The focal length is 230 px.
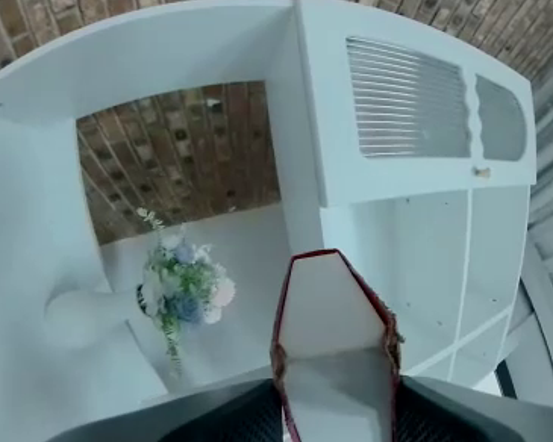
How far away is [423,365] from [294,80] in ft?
2.142

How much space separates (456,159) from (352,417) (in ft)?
1.496

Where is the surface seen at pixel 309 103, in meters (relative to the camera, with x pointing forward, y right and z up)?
(0.295, 0.037, 0.155)

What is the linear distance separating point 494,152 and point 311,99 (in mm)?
435

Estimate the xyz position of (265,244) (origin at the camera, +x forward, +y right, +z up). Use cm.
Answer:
(107.1, -5.0, -10.6)

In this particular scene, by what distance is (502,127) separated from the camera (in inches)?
14.66

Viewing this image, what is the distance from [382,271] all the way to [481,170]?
0.398 metres

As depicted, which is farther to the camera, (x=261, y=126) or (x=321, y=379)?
(x=261, y=126)

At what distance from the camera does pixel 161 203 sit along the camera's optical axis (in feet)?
3.239

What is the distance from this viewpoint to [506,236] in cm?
47.3

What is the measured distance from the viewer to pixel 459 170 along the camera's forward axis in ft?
1.132

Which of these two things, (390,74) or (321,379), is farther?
(390,74)

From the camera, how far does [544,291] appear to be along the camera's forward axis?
82.5cm

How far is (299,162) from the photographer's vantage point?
0.362 meters

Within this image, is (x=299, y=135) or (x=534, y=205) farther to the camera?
(x=534, y=205)

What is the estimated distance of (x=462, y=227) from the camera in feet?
1.223

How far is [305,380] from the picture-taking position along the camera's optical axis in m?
0.068

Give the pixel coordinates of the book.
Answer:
(338,383)
